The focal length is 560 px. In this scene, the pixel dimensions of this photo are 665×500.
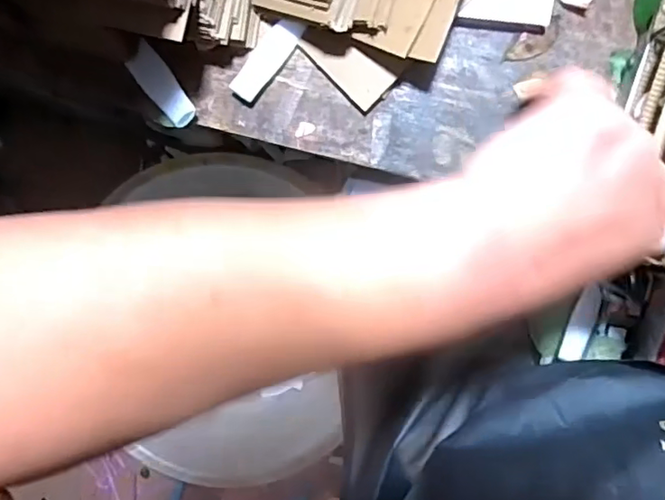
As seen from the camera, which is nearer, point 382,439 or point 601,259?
point 601,259

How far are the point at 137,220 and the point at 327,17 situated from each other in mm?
295

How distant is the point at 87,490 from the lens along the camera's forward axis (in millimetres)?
1344

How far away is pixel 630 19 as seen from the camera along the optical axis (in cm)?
42.8

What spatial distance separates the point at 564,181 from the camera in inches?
8.09

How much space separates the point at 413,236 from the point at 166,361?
0.292 ft

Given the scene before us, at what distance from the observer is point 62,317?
13.8 cm

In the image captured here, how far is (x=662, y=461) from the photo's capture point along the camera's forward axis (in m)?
0.243

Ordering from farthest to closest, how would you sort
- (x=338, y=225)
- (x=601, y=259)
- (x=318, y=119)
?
(x=318, y=119) > (x=601, y=259) > (x=338, y=225)

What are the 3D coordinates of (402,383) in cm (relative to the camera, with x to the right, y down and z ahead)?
(5.4, 10.2, 42.7)

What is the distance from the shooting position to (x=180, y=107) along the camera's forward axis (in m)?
0.448

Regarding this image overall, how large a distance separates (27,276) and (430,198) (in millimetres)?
129

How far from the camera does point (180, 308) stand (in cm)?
14.9

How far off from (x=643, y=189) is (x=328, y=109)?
0.905 feet

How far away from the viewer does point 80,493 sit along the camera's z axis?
1.339m

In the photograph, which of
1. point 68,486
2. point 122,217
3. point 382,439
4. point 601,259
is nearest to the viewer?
point 122,217

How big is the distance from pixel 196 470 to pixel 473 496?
0.773 meters

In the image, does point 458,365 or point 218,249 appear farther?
point 458,365

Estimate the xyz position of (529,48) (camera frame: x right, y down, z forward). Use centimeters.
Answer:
(15.0, -15.4, 43.5)

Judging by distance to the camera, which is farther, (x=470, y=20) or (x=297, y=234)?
(x=470, y=20)

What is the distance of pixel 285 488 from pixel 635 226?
4.242 feet

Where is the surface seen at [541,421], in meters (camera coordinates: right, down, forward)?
(0.115, 0.094, 0.308)

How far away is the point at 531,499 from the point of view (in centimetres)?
23.3
